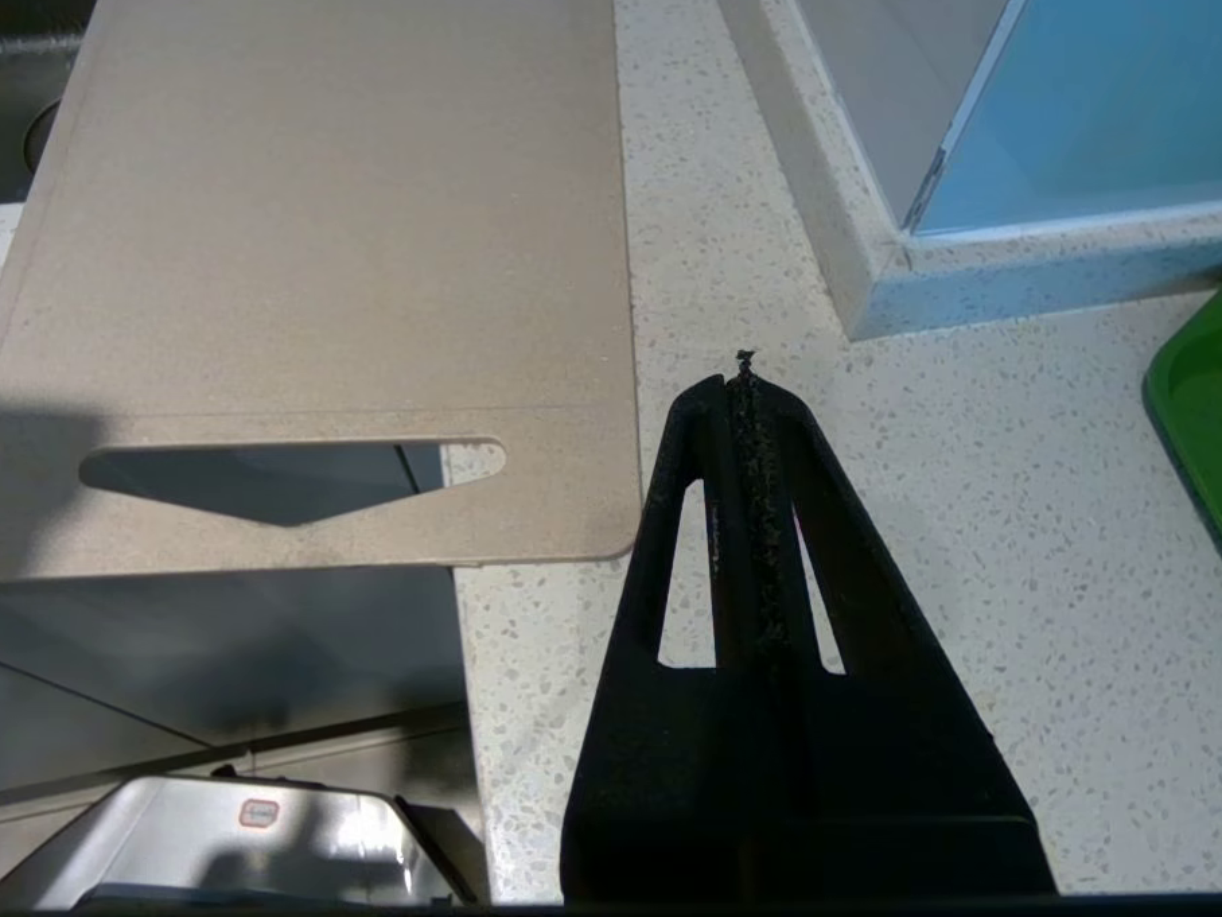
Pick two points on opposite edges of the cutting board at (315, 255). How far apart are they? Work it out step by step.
Physical size ~ 26.0 cm
Edge pixels: (2, 268), (626, 243)
Size in the image = sqrt((626 - 2)**2 + (268 - 243)**2) = 625 px
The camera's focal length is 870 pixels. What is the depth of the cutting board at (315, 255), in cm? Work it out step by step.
Distance = focal length * physical size / size in the image = 870 * 26.0 / 625 = 36.2 cm
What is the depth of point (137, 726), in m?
0.872
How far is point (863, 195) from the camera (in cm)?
34.4
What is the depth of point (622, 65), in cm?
43.6
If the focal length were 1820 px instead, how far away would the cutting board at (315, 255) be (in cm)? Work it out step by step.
Distance = focal length * physical size / size in the image = 1820 * 26.0 / 625 = 75.7 cm
